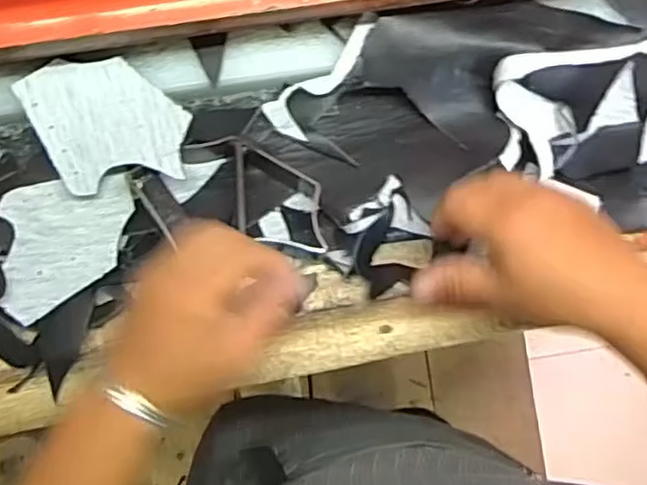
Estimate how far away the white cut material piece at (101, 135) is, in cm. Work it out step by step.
Edges: (25, 116), (191, 116)
Actual size ~ 12.6 cm
Size in pixels = 191 - 25 = 166 px
Focal length ~ 650 px
Depth = focal length * actual size / size in pixels = 650 * 12.6 / 166 = 49.3 cm
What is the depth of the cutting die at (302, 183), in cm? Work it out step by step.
Edges: (235, 137), (325, 252)
Actual size ~ 11.0 cm
Size in pixels = sqrt((325 - 235)**2 + (252 - 137)**2) = 146 px
Depth = focal length * actual size / size in pixels = 650 * 11.0 / 146 = 49.0 cm
